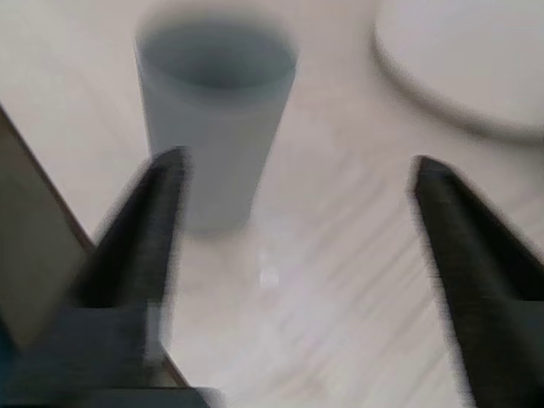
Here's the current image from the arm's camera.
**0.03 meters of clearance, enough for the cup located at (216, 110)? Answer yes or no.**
No

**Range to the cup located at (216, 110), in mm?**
~205 millimeters

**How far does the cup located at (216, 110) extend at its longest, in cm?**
~12.0 centimeters

